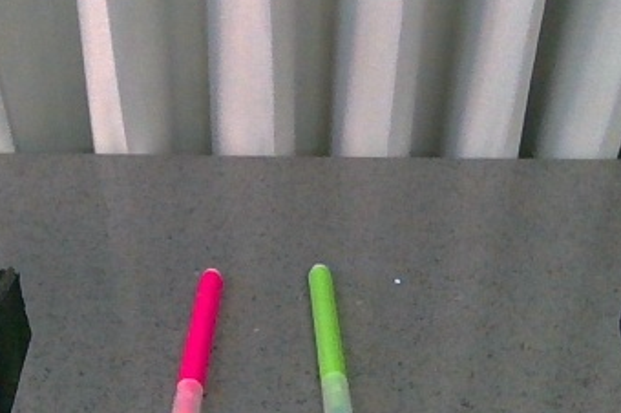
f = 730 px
From the camera's perspective on the wrist, up or down to point at the pink pen at <198, 349>?
down
fingertips to the pink pen at <198, 349>, forward component along the gripper's axis only? [meters] Leave out the unit.
0.237
Looking down the gripper's axis, how far ahead of the tips is the green marker at <331, 360>? [meters] Leave out the unit.
0.229
In the eye-in-hand camera, how far vertically is the green marker at <331, 360> from the gripper's approach line? [meters]
down: 0.264
For alignment with the green marker at <331, 360>, would you move the gripper left or right?
right
In this wrist-cam shot, is the pink pen at <198, 349> right of the fingers? Write 1 for yes and 0 for no.
0
